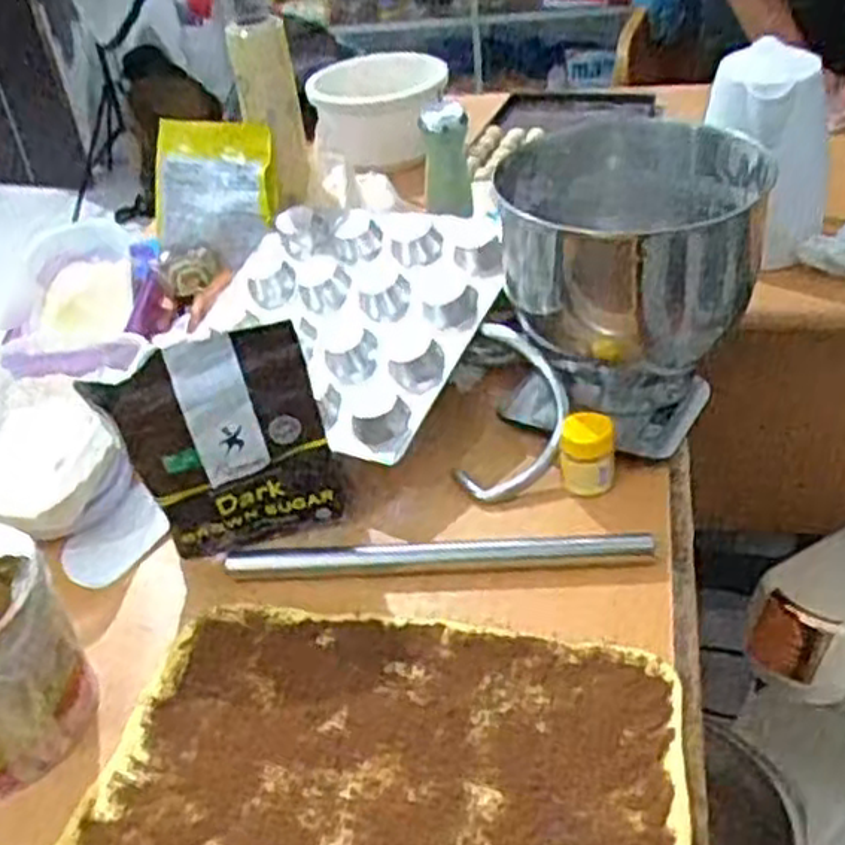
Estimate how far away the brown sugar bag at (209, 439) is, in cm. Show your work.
Endpoints: (79, 392), (292, 323)
Real size ~ 18.2 cm
Apparent size = sqrt((292 - 79)**2 + (392 - 323)**2) = 224 px
Focal length ~ 980 px
Depth = focal length * real size / apparent size = 980 * 18.2 / 224 = 79.6 cm
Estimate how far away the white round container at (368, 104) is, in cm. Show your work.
Endpoints: (304, 85), (447, 85)
Real size ~ 21.5 cm
Apparent size = 447 - 304 = 143 px
Depth = focal length * real size / apparent size = 980 * 21.5 / 143 = 147.3 cm
